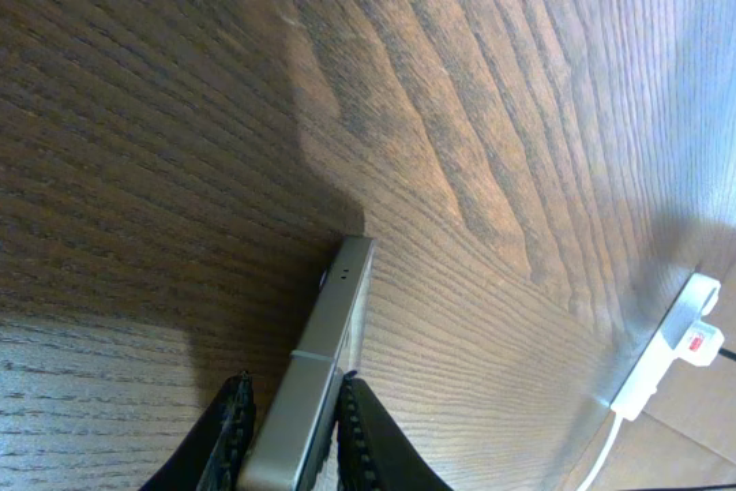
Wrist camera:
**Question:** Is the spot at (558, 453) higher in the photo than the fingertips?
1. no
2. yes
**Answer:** 1. no

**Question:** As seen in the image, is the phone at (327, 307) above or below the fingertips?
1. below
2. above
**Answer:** 2. above

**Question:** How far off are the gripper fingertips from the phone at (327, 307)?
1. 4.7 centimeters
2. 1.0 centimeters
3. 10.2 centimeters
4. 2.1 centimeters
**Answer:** 4. 2.1 centimeters

